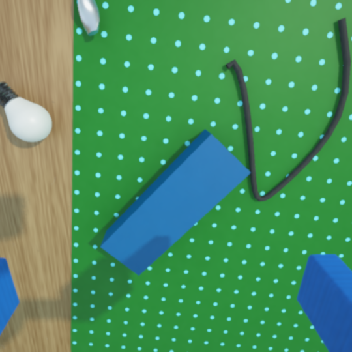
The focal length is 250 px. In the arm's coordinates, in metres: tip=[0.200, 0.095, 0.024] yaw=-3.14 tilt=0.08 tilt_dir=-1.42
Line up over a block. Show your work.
Block: pixel (174, 203)
Spot straight below the gripper: (158, 195)
Error right in the image ≈ 0.010 m
Error up in the image ≈ -0.005 m
Image right, in the arm's axes = (cos(yaw), sin(yaw)) = (cos(-3.14), sin(-3.14)) = (-1.000, -0.002)
Image up, in the arm's axes = (-sin(yaw), cos(yaw)) = (0.002, -1.000)
Move = error right × image right + error up × image up = 0.010 × (-1.000, -0.002) + (-0.005) × (0.002, -1.000) = (-0.010, 0.005) m
New position = tip + move = (0.200, 0.095) + (-0.010, 0.005) = (0.190, 0.100) m
Length of the move = √((-0.010)² + 0.005²) = 0.011 m
Lined up before moving (within 0.02 m)? 0.011 < 0.02, so yes
